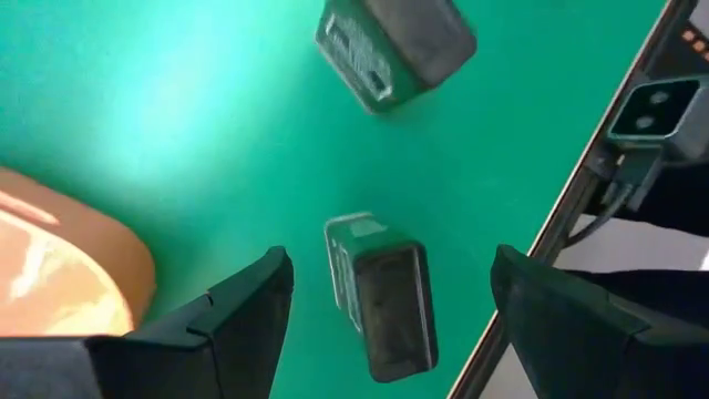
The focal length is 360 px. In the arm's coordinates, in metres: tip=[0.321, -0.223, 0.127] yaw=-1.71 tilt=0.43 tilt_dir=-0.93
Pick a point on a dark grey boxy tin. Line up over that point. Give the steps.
Dark grey boxy tin: at (378, 298)
Going straight down, the gripper lands at: (351, 244)
Offset right in the picture ~ 0.007 m
Offset up in the picture ~ -0.020 m
Picture right, in the arm's axes = (cos(yaw), sin(yaw)) = (cos(-1.71), sin(-1.71)) = (-0.139, -0.990)
Picture up, in the arm's axes = (-sin(yaw), cos(yaw)) = (0.990, -0.139)
Move = offset right * picture right + offset up * picture up = 0.007 * (-0.139, -0.990) + (-0.020) * (0.990, -0.139) = (-0.021, -0.004) m
Goal = tip + move = (0.321, -0.223) + (-0.021, -0.004) = (0.300, -0.227) m
Distance to move = sqrt((-0.021)**2 + (-0.004)**2) = 0.021 m
Already lined up (within 0.02 m)? 0.021 >= 0.02, so no
